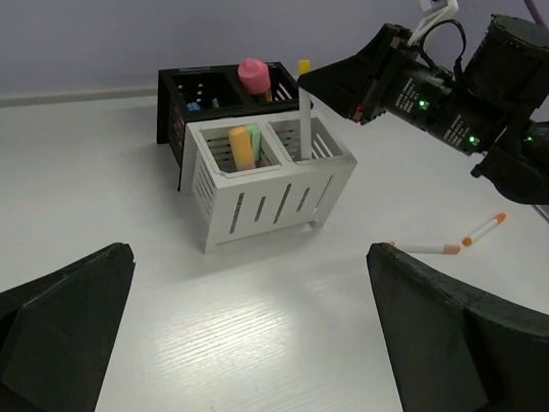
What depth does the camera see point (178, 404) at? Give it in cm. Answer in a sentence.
It's about 39.4 centimeters away.
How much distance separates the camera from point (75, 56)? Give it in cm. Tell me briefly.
Roughly 62.4 centimeters.
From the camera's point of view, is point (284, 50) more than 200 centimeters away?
no
